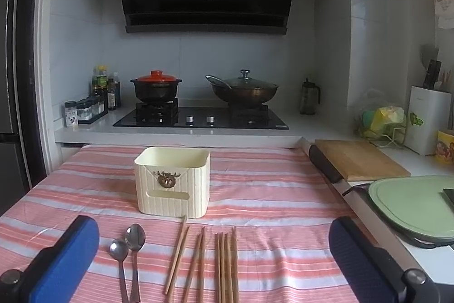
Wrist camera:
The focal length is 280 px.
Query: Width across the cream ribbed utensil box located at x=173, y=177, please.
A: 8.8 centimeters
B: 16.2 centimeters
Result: B
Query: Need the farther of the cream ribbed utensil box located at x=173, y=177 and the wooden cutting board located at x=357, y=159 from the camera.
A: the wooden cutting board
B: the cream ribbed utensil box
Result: A
